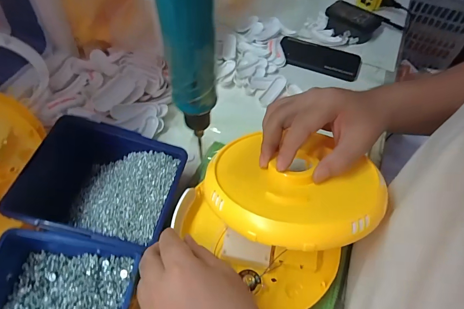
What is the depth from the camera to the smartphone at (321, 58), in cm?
57.8
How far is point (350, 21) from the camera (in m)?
0.611
